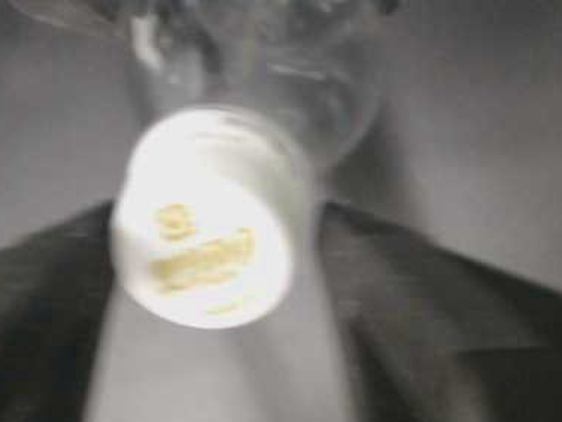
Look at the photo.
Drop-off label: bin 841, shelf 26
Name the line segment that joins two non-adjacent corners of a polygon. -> A diagonal
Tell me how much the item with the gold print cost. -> Can't tell from the photo.
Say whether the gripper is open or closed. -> The gripper is open, with its dark jaws spread apart.
Checking: how far is the point at 476,413 from my camera right now in centimetres? Roughly is fine. Use a full sentence. -> Looking through the camera, the point at 476,413 is about 8 centimetres away.
At what distance from the camera does the white cap at 206,215 appear in centimetres? Roughly is fine. Use a full sentence. -> Along the camera's viewing axis, the white cap at 206,215 is 15 centimetres out.
Which lies at the greater depth: the point at 122,137 or the point at 221,136? Use a full sentence. -> Of the point at 122,137 and the point at 221,136, the one with the larger depth is the point at 122,137.
Depth of the point at 523,163 from the viewer in centimetres? Roughly is fine. Use a full sentence. -> From where the picture was taken, the point at 523,163 is about 37 centimetres away.
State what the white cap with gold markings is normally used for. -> It is normally used to close a container.
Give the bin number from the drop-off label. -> Bin 841
